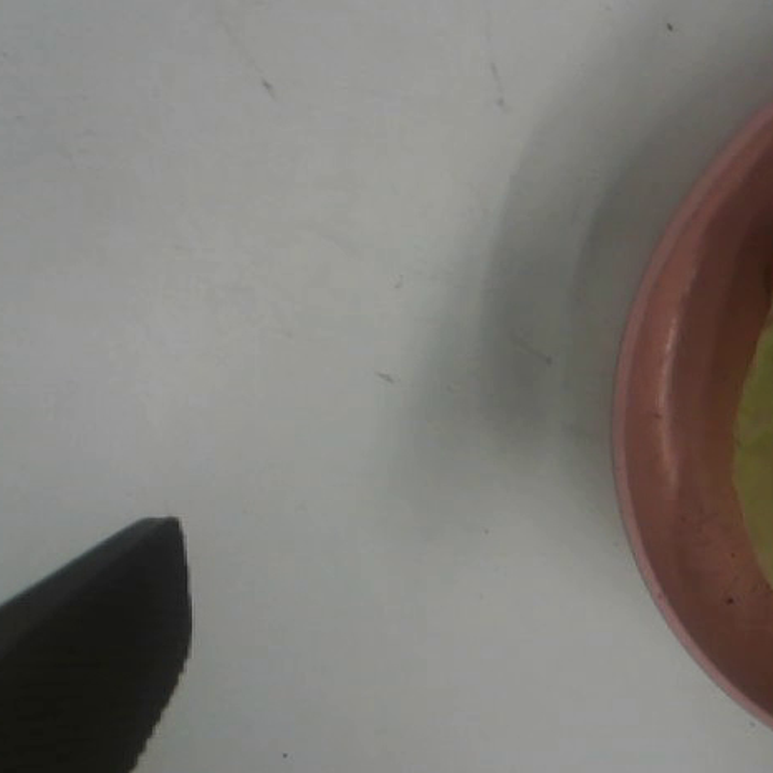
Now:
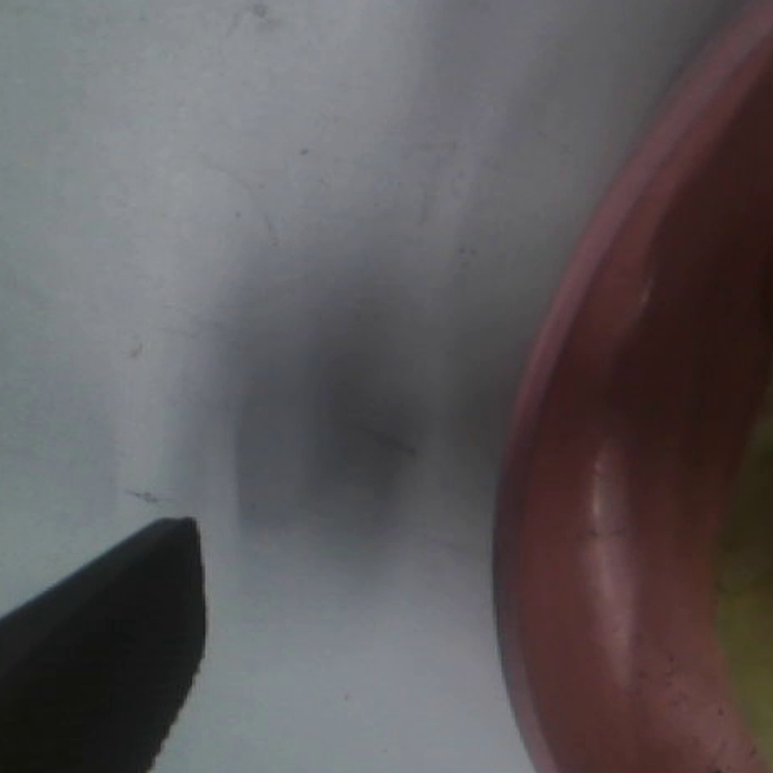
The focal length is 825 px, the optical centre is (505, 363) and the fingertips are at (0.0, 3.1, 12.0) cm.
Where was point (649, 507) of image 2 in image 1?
[692, 393]
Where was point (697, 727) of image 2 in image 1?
[718, 564]
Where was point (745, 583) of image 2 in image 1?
[753, 439]
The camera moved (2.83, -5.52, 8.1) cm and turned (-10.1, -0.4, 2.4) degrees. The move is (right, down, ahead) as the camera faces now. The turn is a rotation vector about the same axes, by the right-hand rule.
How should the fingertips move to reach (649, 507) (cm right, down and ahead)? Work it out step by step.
In image 1: (692, 393)
Lens distortion: small
Without the rotation = (692, 393) rotated by (10.1, 0.4, -2.4) degrees = (698, 239)
Shift in y = 239 - 507 = -268 px
Pixels from centre = 239 - 363 = -124 px
Depth = (focal length * move down - pixels from centre * move ahead) / shift = (825 * (-5.52) - (-124) * 8.1) / (-268) = (-4554 - (-1004.4)) / (-268) = -3549.6 / (-268) = 13.2 cm
Right of the camera = (x - centre x) * depth / focal length = (649 - 505) * 13.2 / 825 = 2.3 cm
Down from the camera = (y - centre y) * depth / focal length = (507 - 363) * 13.2 / 825 = 2.3 cm
Offset = (right, down, depth) - fingertips = (2.3, 2.3, 13.2) - (0.0, 3.1, 12.0) = (2.3, -0.8, 1.2) cm
Between the fingers? maybe
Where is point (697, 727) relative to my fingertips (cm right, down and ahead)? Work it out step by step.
In image 1: (718, 564)
Lens distortion: small
Without the rotation = (718, 564) rotated by (10.1, 0.4, -2.4) degrees = (724, 406)
Shift in y = 406 - 727 = -321 px
Pixels from centre = 406 - 363 = 43 px
Depth = (focal length * move down - pixels from centre * move ahead) / shift = (825 * (-5.52) - 43 * 8.1) / (-321) = (-4554 - 348.3) / (-321) = -4902.3 / (-321) = 15.3 cm
Right of the camera = (x - centre x) * depth / focal length = (697 - 505) * 15.3 / 825 = 3.6 cm
Down from the camera = (y - centre y) * depth / focal length = (727 - 363) * 15.3 / 825 = 6.8 cm
Offset = (right, down, depth) - fingertips = (3.6, 6.8, 15.3) - (0.0, 3.1, 12.0) = (3.6, 3.7, 3.3) cm
Between the fingers? no
